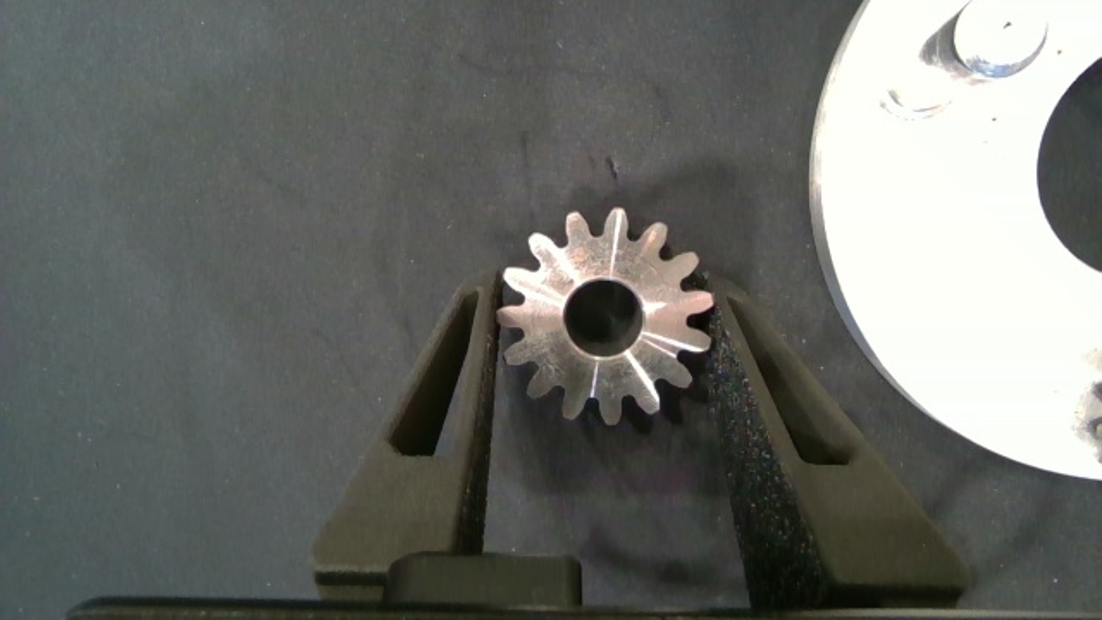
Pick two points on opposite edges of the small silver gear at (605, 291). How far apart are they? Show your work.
True size ≈ 4.0 cm
Opposite edges: (600, 408), (609, 215)
Apparent size = √((609 − 600)² + (408 − 215)²) = 193 px
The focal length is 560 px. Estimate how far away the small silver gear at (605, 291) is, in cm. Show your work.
Depth = focal length × true size / apparent size = 560 × 4.0 / 193 = 11.6 cm
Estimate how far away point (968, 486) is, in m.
0.131
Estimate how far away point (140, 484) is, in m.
0.146
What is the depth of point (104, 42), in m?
0.131
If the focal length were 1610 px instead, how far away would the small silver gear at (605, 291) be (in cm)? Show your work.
Depth = focal length × true size / apparent size = 1610 × 4.0 / 193 = 33.4 cm
